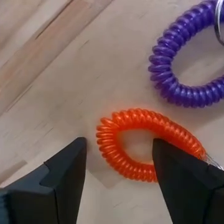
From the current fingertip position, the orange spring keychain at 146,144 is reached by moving 0.013m right, 0.002m up and 0.001m forward.
